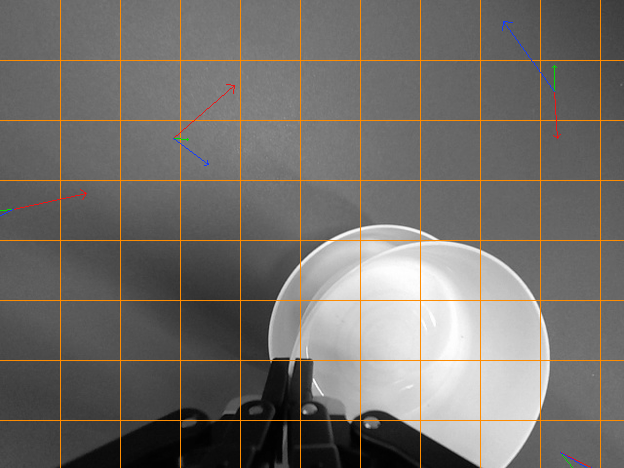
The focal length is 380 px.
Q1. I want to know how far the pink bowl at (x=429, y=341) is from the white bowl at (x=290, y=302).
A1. 81 mm

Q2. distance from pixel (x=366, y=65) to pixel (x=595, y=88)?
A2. 157 mm

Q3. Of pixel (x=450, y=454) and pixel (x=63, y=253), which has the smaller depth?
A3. pixel (x=450, y=454)

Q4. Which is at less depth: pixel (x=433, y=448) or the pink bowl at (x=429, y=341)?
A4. pixel (x=433, y=448)

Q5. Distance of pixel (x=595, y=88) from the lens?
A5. 247 mm

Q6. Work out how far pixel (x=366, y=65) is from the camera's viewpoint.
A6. 221 mm

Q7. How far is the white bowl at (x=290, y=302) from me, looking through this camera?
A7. 224 mm

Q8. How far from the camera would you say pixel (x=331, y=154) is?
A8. 225 mm

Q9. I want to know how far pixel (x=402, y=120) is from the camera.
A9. 229 mm

